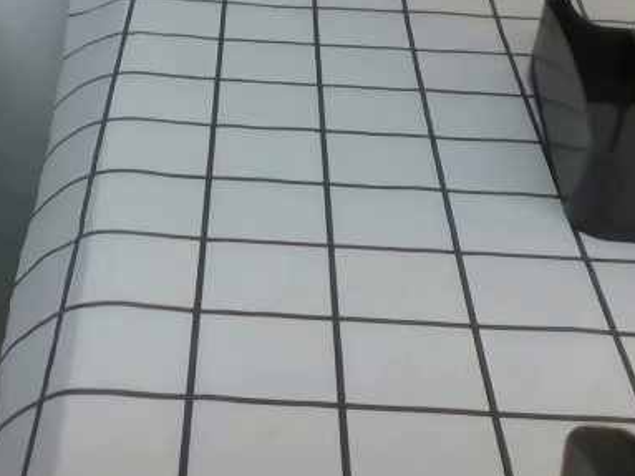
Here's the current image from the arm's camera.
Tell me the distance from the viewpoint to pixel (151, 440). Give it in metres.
Somewhere near 0.311 metres.

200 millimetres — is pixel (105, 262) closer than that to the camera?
no

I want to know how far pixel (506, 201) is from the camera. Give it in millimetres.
Around 426 millimetres.

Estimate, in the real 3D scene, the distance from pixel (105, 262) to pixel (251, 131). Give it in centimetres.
Straight line: 11.1 centimetres.

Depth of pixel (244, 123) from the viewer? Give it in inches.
It's roughly 18.1 inches from the lens.

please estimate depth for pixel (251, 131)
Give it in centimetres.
Its depth is about 45.5 centimetres.

